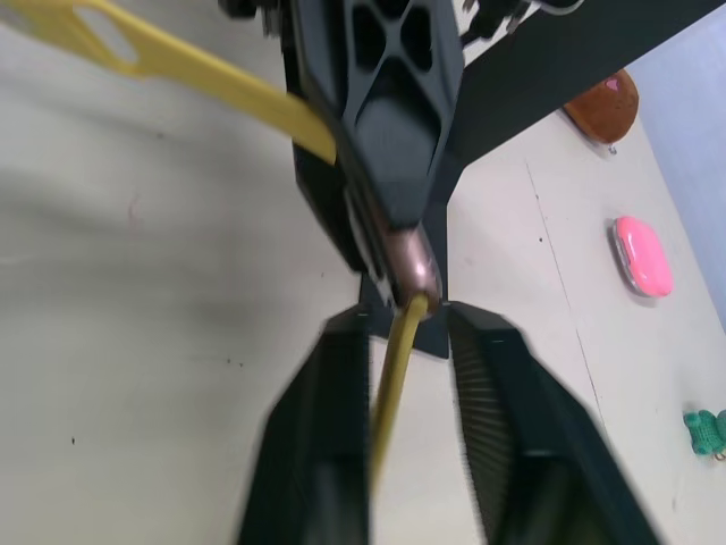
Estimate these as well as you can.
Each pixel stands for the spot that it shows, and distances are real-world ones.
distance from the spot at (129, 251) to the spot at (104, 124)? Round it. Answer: 5cm.
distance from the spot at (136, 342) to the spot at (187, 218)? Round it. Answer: 5cm.
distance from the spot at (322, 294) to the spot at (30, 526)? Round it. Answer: 11cm.
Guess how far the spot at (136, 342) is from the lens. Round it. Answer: 14cm.
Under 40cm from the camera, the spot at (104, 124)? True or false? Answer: True.
